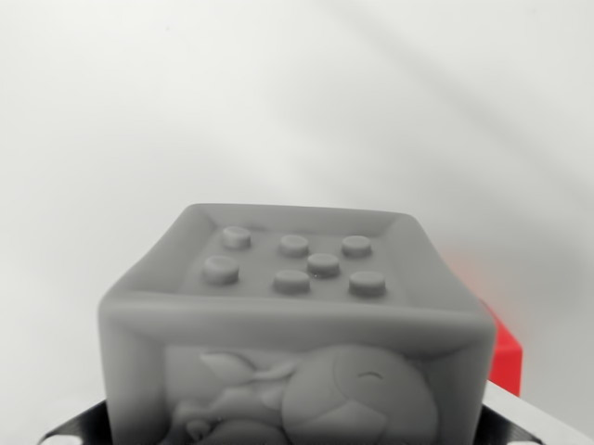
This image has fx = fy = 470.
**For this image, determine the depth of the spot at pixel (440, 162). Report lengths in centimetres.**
Somewhere near 24.3 cm.

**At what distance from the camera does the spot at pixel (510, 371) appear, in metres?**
Roughly 0.220 m from the viewpoint.

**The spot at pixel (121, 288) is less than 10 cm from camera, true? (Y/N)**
Y

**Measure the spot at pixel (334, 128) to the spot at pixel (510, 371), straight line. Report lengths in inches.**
~5.6 in

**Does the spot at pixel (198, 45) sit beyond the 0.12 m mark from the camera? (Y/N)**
Y

